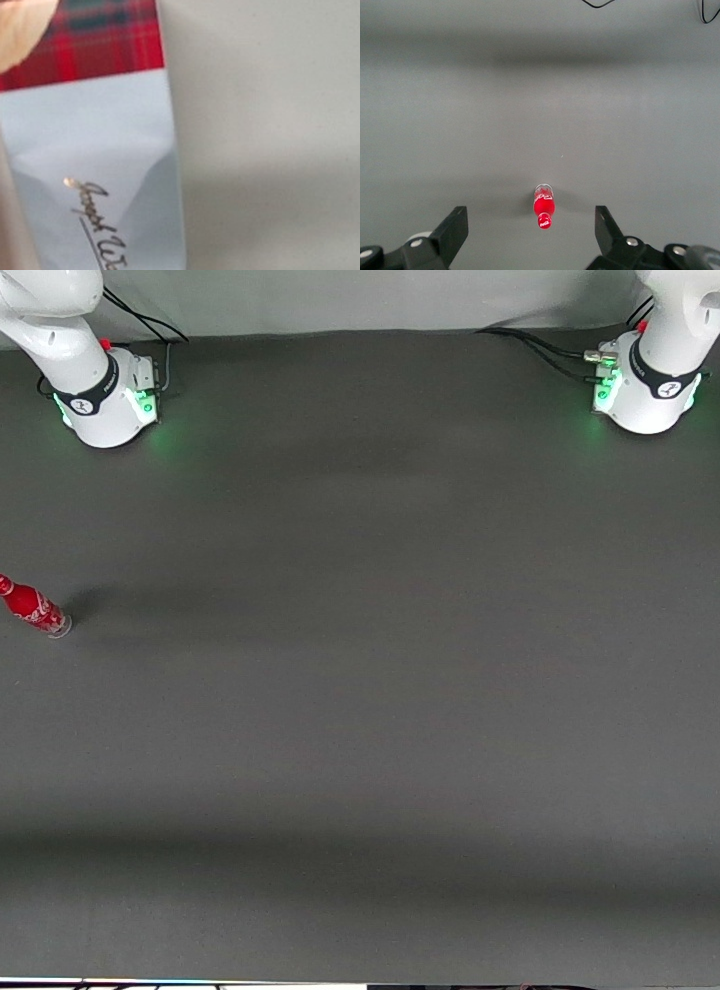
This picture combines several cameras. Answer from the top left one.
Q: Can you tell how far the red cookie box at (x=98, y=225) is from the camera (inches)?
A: Roughly 5.1 inches.
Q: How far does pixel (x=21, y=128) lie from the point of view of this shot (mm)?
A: The depth is 122 millimetres.
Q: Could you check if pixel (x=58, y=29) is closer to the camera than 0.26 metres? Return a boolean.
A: True
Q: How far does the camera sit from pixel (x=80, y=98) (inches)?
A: That's 4.8 inches.
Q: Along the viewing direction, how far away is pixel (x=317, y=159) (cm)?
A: Pixel (x=317, y=159) sits about 19.0 centimetres away.
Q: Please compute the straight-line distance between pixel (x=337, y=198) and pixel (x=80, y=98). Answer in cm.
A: Somewhere around 11.1 centimetres.
